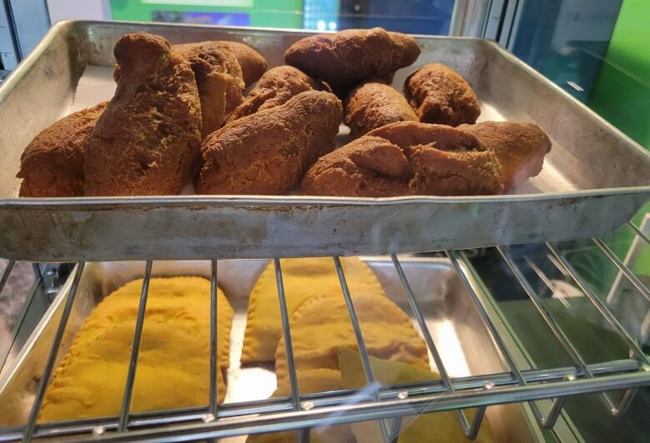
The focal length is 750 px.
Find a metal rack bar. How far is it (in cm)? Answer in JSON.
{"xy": [436, 354], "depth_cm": 43.4}
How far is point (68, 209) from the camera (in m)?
0.411
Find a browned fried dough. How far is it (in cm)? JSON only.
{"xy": [407, 165], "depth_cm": 49.8}
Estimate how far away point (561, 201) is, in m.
0.450
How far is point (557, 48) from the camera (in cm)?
66.4
